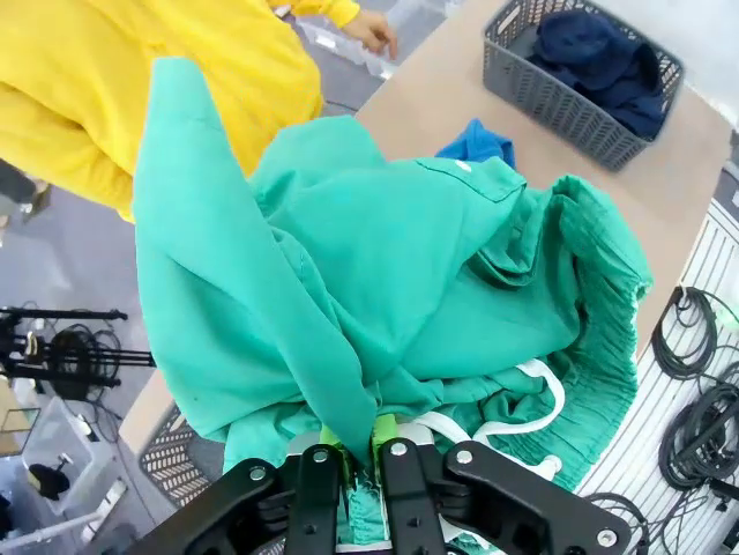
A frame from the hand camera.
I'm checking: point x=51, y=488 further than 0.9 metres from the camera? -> Yes.
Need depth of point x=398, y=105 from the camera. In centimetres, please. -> Approx. 65.9 centimetres.
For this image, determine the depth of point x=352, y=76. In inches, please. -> Approx. 66.8 inches.
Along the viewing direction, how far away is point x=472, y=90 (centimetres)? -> Approx. 64.8 centimetres.
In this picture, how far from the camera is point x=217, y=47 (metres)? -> Approx. 0.498 metres.
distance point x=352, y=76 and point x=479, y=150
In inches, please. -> Approx. 54.3 inches.
